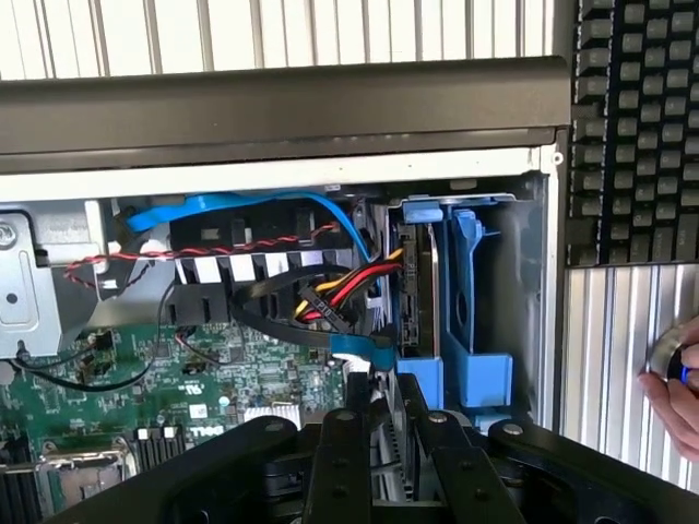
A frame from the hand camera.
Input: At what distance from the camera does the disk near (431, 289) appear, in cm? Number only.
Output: 20.2
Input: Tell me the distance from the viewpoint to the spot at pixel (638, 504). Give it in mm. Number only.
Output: 74
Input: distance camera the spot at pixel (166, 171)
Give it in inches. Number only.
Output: 6.8
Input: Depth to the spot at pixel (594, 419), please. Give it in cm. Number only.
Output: 39.1
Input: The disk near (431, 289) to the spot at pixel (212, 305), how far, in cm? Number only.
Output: 13.5
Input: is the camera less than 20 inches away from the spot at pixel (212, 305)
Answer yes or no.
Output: yes
